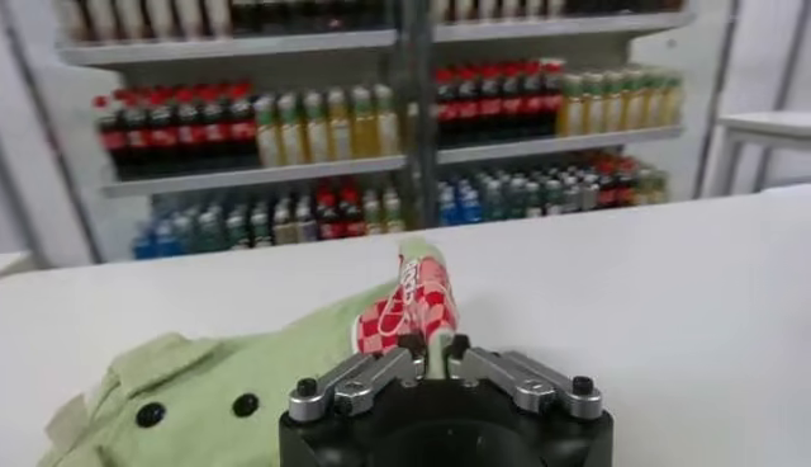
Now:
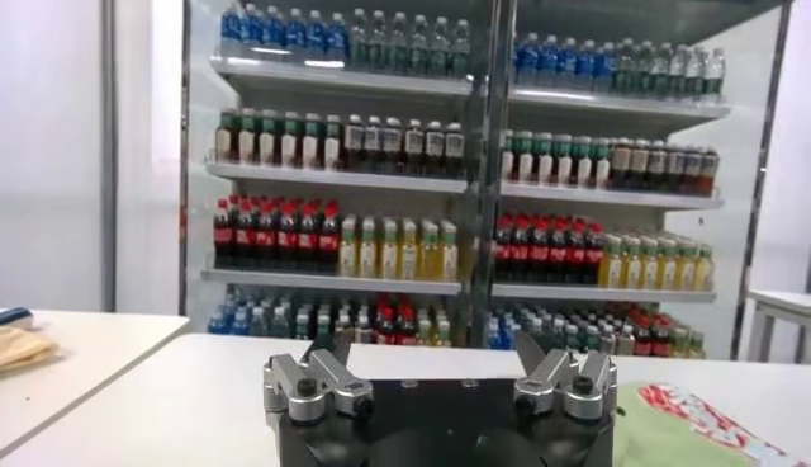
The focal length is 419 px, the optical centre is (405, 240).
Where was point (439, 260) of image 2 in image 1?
[376, 132]
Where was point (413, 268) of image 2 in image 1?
[348, 145]
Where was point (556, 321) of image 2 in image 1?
[515, 181]
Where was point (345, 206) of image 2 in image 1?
[257, 82]
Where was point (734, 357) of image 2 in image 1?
[698, 191]
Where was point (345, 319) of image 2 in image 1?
[282, 214]
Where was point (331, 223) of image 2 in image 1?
[243, 107]
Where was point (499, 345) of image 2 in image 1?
[457, 218]
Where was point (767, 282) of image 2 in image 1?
[736, 106]
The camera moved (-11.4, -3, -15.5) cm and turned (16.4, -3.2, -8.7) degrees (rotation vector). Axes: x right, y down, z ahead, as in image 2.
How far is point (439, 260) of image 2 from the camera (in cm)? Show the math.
In image 1: (376, 132)
Lens distortion: small
Corrected for the turn = (376, 132) rotated by (-16.4, 3.2, 8.7) degrees = (407, 253)
Parallax in x = 407 − 439 = -32 px
Pixels from centre = 407 − 405 = 2 px
Depth = (focal length × move right − pixels from centre × move ahead) / parallax = (419 × (-11.4) − 2 × (-15.5)) / (-32) = (-4776.6 − (-31)) / (-32) = -4745.6 / (-32) = 148.3 cm
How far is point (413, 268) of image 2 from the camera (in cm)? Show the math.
In image 1: (348, 145)
Lens distortion: small
Corrected for the turn = (348, 145) rotated by (-16.4, 3.2, 8.7) degrees = (378, 261)
Parallax in x = 378 − 413 = -35 px
Pixels from centre = 378 − 405 = -27 px
Depth = (focal length × move right − pixels from centre × move ahead) / parallax = (419 × (-11.4) − (-27) × (-15.5)) / (-35) = (-4776.6 − 418.5) / (-35) = -5195.1 / (-35) = 148.4 cm
